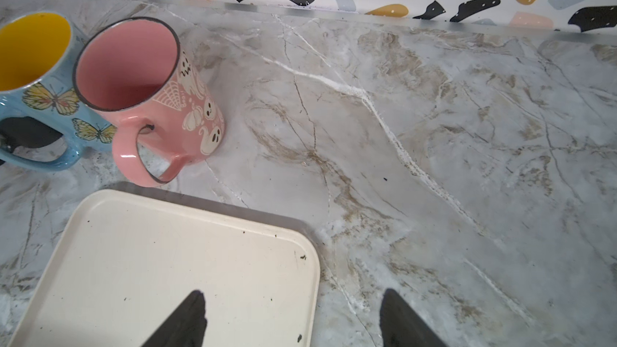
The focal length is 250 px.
<question>Horizontally speaking, is the pink mug near [136, 80] between the black mug near [20, 132] and the right edge of the image?
A) yes B) no</question>
<answer>A</answer>
<question>Measuring the gap starting at the pink mug near [136, 80] and ending at the gripper, which direction would the ruler point, from the camera's view, right or left?
A) left B) right</question>
<answer>B</answer>
<question>Bucketing x into two bins where bin 0 is the left half, which does the black mug near [20, 132] fall in, column 1 or column 0?
A) column 1 B) column 0</question>
<answer>B</answer>
<question>After applying np.flipud to the image, which would appear lower, the teal mug near [25, 58] or the black mug near [20, 132]?
A) the teal mug B) the black mug</question>
<answer>A</answer>
